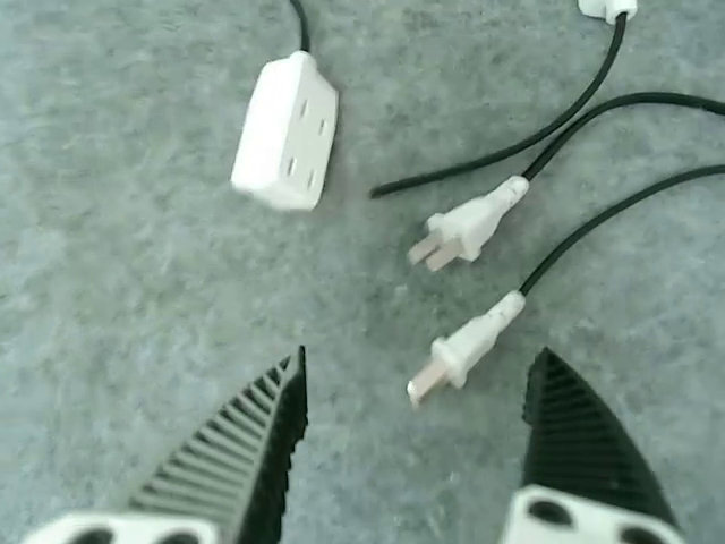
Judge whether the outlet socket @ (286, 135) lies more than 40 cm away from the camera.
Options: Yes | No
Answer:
No
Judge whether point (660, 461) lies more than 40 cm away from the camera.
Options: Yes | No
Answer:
No
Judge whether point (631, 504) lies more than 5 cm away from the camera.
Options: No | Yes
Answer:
Yes
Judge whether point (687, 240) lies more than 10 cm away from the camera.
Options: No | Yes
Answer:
Yes
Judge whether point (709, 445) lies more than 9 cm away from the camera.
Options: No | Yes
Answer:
Yes
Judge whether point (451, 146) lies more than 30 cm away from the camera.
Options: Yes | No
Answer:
No
